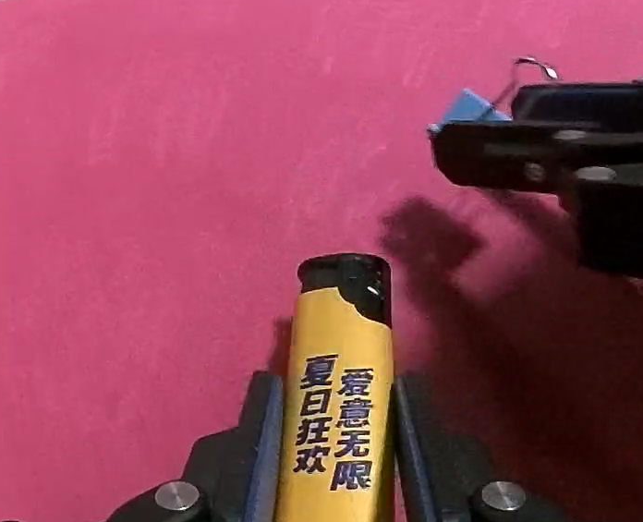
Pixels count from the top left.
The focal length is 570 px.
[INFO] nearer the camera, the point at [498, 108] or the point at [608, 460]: the point at [608, 460]
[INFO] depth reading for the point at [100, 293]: 0.168 m
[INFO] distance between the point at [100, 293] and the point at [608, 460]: 0.158 m
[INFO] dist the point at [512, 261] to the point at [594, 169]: 0.090 m
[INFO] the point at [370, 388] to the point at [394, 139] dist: 0.134 m
